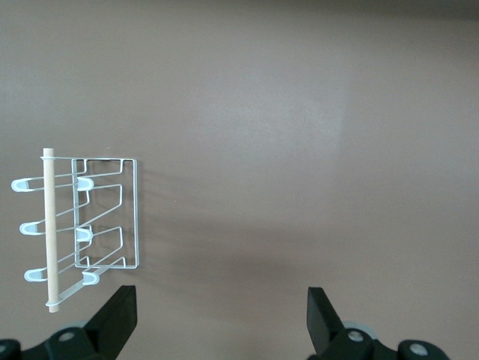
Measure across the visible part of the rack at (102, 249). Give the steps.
True span: about 26.5 cm
Edge pixels: (74, 158), (76, 292)
Apparent span = sqrt((76 - 74)^2 + (292 - 158)^2) = 134 px
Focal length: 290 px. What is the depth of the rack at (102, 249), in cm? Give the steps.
Depth = focal length * true span / apparent span = 290 * 26.5 / 134 = 57.4 cm
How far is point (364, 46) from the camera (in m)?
0.550
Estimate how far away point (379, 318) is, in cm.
59.8
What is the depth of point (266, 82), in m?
0.565
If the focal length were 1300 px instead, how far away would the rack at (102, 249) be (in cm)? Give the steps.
Depth = focal length * true span / apparent span = 1300 * 26.5 / 134 = 257.1 cm
